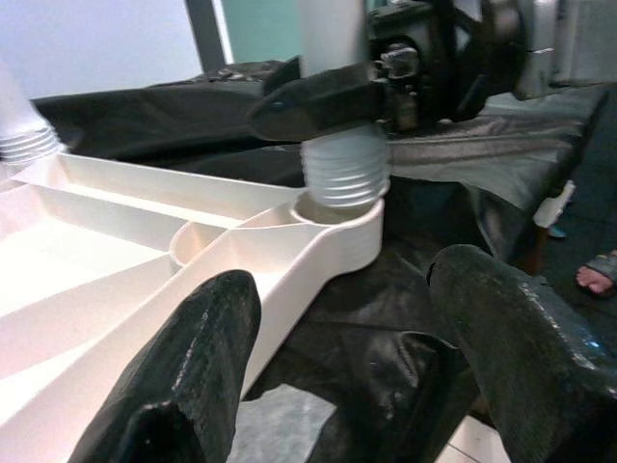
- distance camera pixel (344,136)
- About 20 centimeters
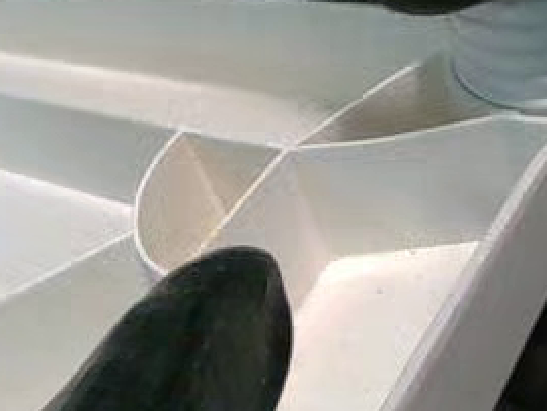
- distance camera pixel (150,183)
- About 18 centimeters
